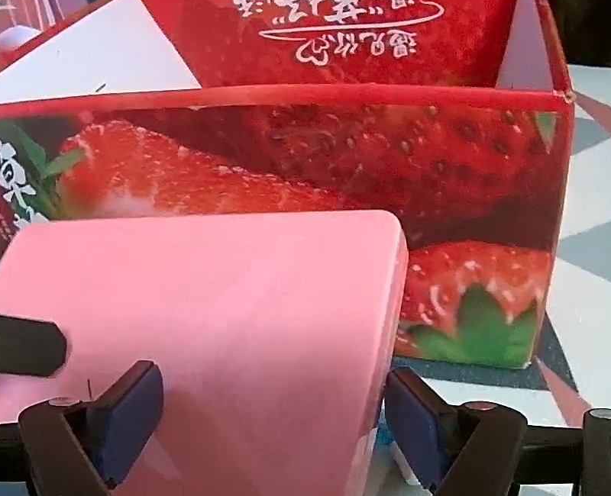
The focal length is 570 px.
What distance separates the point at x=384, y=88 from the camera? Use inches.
~6.8 in
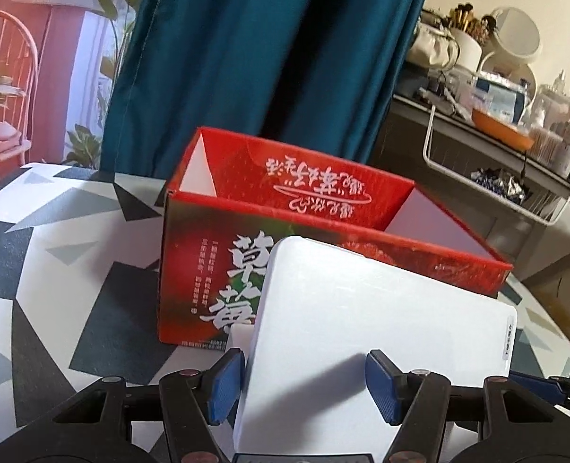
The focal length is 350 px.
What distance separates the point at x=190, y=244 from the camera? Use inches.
~8.9 in
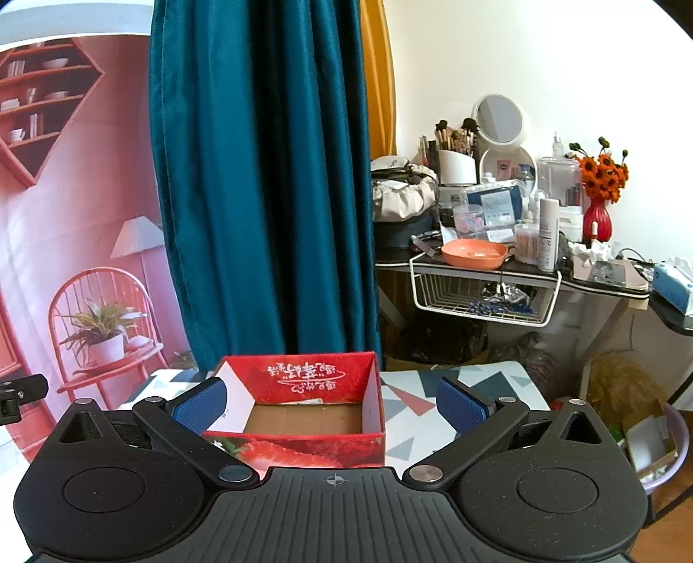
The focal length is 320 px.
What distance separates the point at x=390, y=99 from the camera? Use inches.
~37.5 in
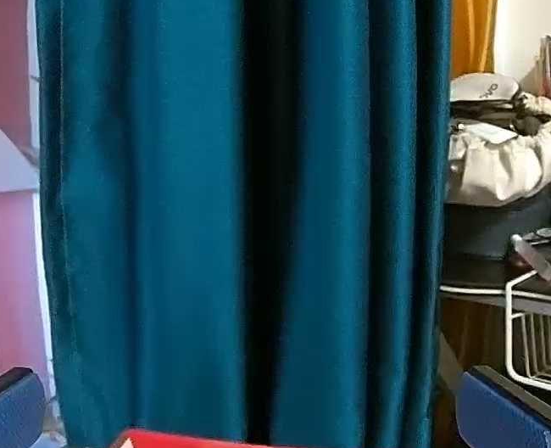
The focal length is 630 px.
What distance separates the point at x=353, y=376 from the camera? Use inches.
~28.5 in
